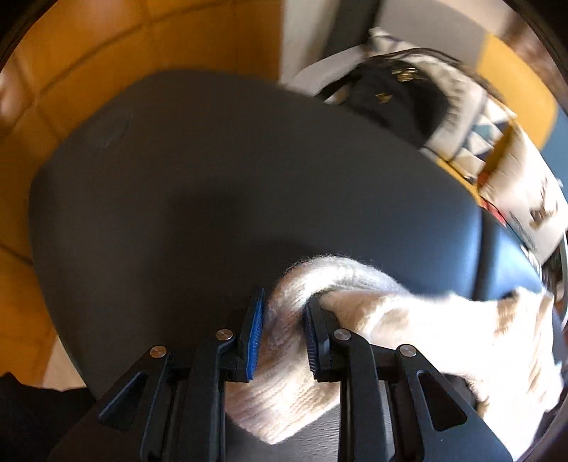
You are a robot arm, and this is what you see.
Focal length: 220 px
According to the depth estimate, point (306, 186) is 9 inches from the camera.
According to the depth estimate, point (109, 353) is 6 inches from the camera.
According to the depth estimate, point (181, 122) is 11 inches from the camera.
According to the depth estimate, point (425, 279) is 7 inches from the camera.
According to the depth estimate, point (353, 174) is 9 inches from the camera.
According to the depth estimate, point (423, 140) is 16 inches from the camera.
